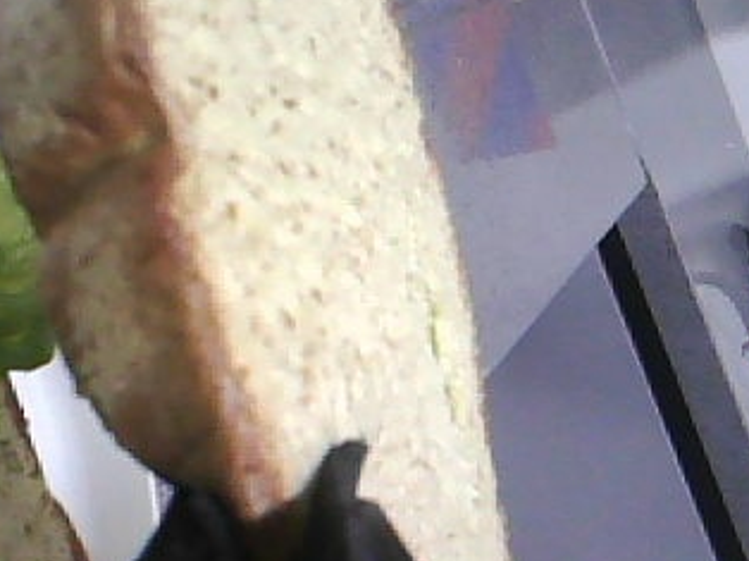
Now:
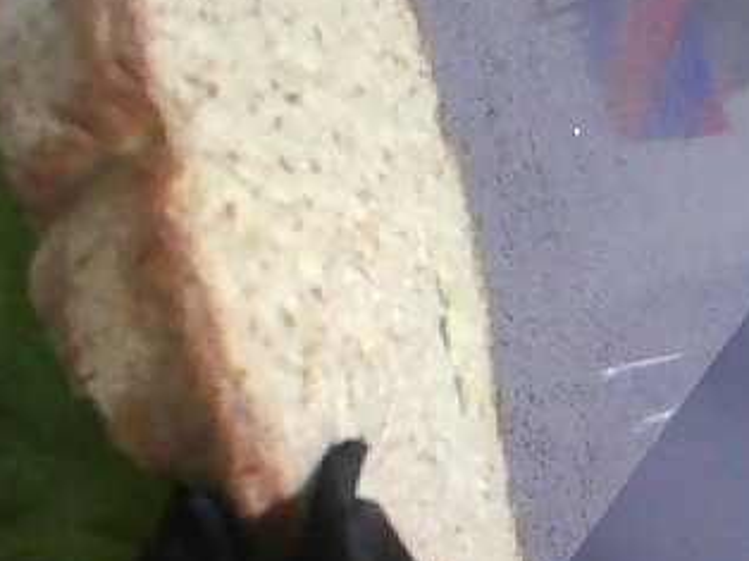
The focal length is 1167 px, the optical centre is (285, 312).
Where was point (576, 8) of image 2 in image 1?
hidden
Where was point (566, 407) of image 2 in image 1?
hidden
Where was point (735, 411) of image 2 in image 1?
[569, 408]
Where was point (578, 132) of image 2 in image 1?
hidden
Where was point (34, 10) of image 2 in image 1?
moved
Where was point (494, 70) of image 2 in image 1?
hidden
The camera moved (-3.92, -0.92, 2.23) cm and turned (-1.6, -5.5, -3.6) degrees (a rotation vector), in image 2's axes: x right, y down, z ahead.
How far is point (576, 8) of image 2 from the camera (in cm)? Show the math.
Same point in image 1: hidden, so can't triangulate
Estimated depth ≈ 48.9 cm
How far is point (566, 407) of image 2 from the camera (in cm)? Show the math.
Same point in image 1: hidden, so can't triangulate
Estimated depth ≈ 39.7 cm
